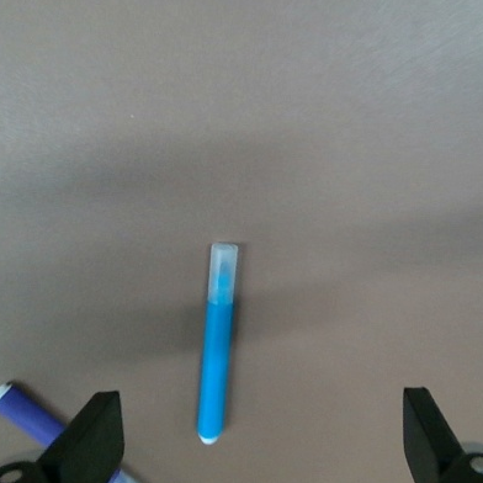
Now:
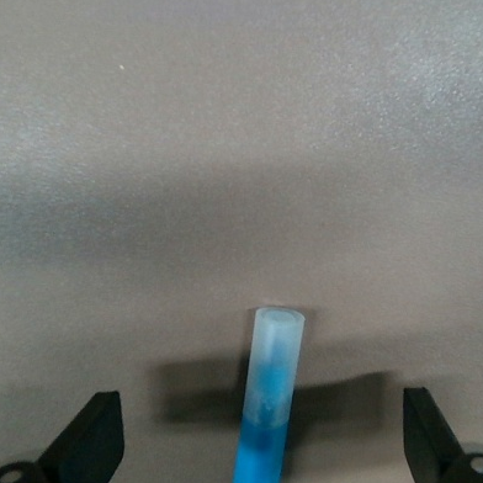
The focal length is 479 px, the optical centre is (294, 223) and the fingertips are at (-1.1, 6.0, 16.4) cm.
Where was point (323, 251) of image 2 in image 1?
[264, 204]
